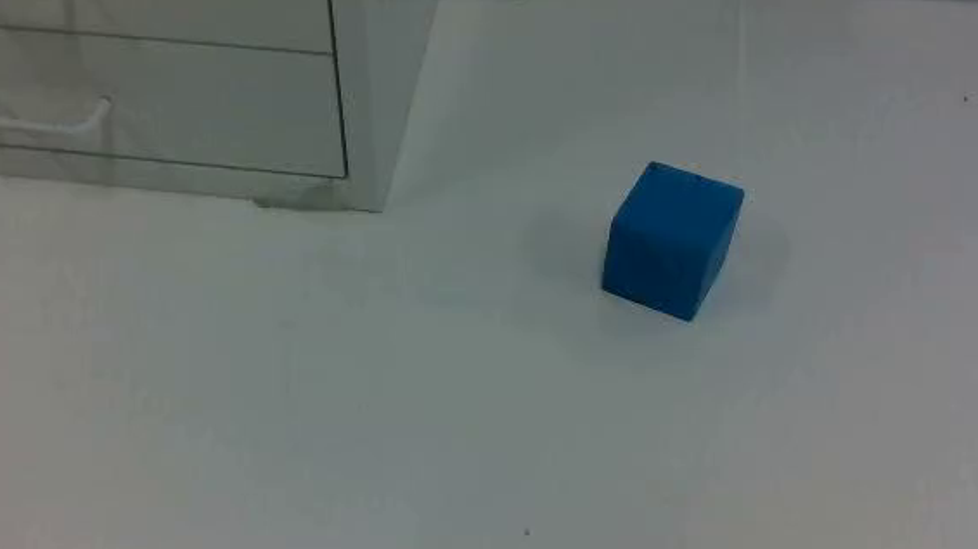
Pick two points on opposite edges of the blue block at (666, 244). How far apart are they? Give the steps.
Physical size ≈ 6.7 cm
Edge pixels: (647, 305), (691, 171)
Size in the image = √((691 - 647)² + (305 - 171)²) = 141 px
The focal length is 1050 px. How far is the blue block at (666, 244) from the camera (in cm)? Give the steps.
Distance = focal length · physical size / size in the image = 1050 · 6.7 / 141 = 49.9 cm
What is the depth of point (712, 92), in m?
0.641
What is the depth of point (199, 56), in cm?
51.8
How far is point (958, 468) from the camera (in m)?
0.464
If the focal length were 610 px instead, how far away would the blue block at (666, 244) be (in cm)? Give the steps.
Distance = focal length · physical size / size in the image = 610 · 6.7 / 141 = 29.0 cm
